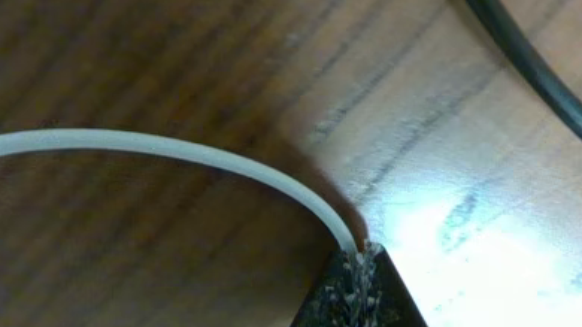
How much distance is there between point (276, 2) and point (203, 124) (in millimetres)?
25

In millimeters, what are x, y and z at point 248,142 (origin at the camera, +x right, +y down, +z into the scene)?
(-7, -4, 89)

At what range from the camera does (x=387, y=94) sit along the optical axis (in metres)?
0.089

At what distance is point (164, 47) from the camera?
0.083m

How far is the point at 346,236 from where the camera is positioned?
9.5 cm

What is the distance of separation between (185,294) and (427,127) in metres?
0.056

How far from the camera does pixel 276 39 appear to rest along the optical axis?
3.32 inches

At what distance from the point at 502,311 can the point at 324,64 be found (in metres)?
0.068

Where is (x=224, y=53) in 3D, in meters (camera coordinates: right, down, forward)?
(-0.011, -0.019, 0.084)

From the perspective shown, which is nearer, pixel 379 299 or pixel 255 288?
pixel 379 299

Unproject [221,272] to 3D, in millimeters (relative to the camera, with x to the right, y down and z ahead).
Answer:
(-13, 21, 96)

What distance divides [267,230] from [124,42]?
4.2 cm

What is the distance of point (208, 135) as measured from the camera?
0.088m

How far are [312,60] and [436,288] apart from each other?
0.180 ft

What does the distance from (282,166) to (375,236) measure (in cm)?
2.4

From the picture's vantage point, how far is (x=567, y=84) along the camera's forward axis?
9.2cm

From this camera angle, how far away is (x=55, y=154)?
87 millimetres

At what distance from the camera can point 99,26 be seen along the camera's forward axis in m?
0.081

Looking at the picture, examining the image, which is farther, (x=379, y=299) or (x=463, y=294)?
(x=463, y=294)

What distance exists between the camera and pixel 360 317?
70 mm
